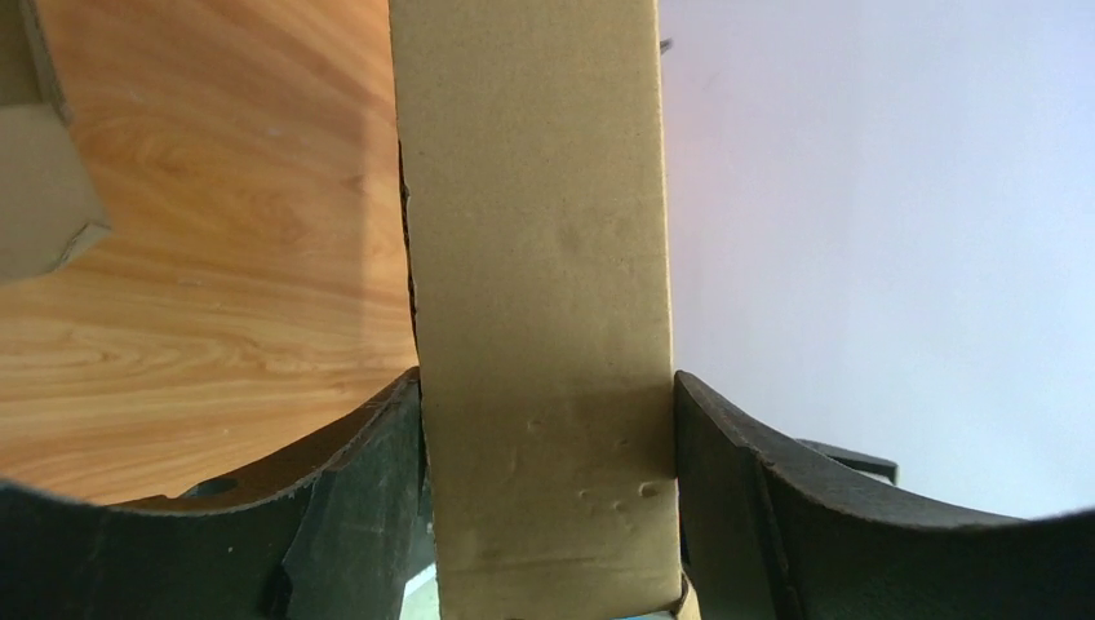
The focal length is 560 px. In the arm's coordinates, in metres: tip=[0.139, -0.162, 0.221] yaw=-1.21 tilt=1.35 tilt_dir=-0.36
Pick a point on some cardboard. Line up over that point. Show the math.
Cardboard: pixel (530, 97)
Where the gripper would land: (28, 339)
Offset right in the image ≈ -0.025 m (measured in the arm's xy plane; from this camera angle, the point appears right of the landing spot)
Offset up in the image ≈ 0.066 m
Image right, in the arm's axes = (cos(yaw), sin(yaw)) = (cos(-1.21), sin(-1.21)) = (0.353, -0.936)
Image up, in the arm's axes = (-sin(yaw), cos(yaw)) = (0.936, 0.353)
Move = offset right × image right + offset up × image up = -0.025 × (0.353, -0.936) + 0.066 × (0.936, 0.353) = (0.053, 0.047) m
Target = tip + move = (0.139, -0.162) + (0.053, 0.047) = (0.192, -0.115) m
Distance to move = √(0.053² + 0.047²) = 0.071 m
Already lined up (within 0.02 m)? 0.071 ≥ 0.02, so no
